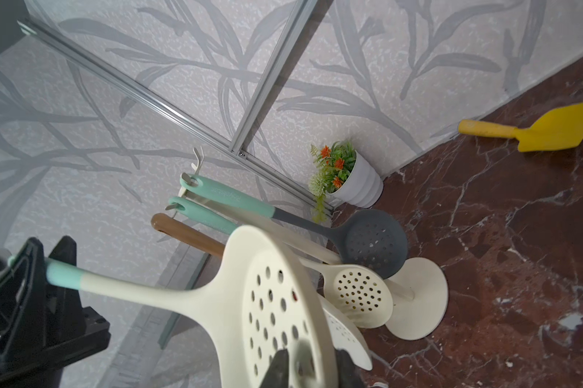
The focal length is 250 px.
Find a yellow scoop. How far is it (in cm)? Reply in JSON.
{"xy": [561, 128], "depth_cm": 33.8}
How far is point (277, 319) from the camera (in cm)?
11.2
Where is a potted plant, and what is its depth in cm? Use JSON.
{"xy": [345, 178], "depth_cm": 62.6}
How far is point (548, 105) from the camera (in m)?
0.387
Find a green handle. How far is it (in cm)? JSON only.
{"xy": [213, 190], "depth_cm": 28.1}
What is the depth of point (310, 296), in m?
0.082
